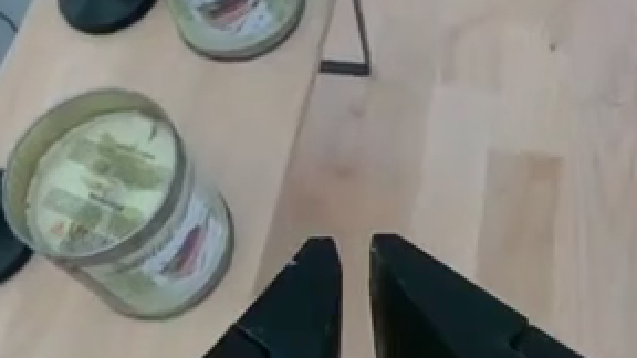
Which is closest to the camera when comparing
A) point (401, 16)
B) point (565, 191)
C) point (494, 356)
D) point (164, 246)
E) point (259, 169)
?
point (494, 356)

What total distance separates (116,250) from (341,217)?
26.2 centimetres

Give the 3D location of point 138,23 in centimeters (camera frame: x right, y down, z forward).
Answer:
(-11.0, -9.5, 42.6)

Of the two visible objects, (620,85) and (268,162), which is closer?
(268,162)

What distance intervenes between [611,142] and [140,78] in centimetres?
32.4

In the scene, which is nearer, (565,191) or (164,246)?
(164,246)

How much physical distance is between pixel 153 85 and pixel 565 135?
29.1 cm

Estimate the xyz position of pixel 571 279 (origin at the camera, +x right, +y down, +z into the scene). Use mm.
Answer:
(161, 63, 471)

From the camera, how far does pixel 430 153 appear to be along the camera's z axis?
1.718 ft

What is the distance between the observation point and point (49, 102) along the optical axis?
1.343 feet

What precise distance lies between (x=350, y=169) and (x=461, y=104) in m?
0.096

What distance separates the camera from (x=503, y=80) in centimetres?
54.2

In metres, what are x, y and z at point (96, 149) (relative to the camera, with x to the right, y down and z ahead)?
(-0.097, -0.013, 0.308)

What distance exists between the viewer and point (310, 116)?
0.553m

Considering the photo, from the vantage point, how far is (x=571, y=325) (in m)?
0.458

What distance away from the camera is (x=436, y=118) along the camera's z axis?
21.11 inches

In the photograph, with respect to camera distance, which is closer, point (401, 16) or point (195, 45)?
point (195, 45)

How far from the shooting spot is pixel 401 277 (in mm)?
90

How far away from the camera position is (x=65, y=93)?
0.411 meters

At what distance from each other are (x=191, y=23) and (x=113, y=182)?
0.115 metres

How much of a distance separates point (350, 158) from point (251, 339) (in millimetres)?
462

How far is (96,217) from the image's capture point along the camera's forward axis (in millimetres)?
294

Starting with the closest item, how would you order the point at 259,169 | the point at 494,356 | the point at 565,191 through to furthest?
the point at 494,356
the point at 259,169
the point at 565,191
